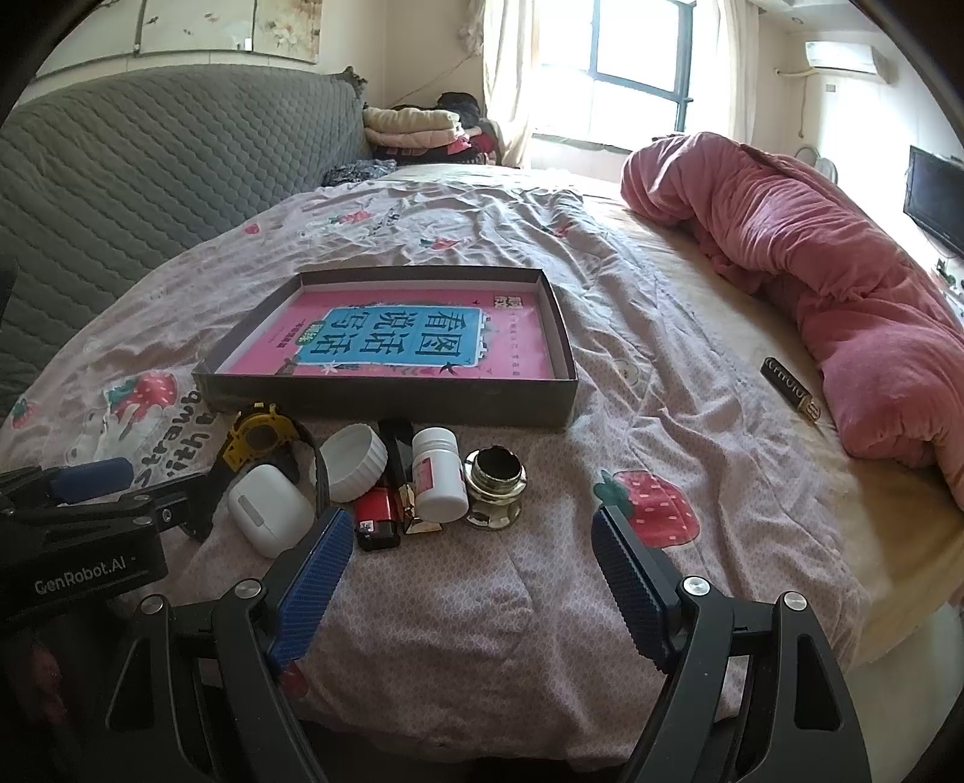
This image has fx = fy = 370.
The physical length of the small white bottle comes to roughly 5.2 cm.
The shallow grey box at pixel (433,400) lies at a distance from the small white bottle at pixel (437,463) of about 6.7 cm.
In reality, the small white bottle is 2.5 cm wide.
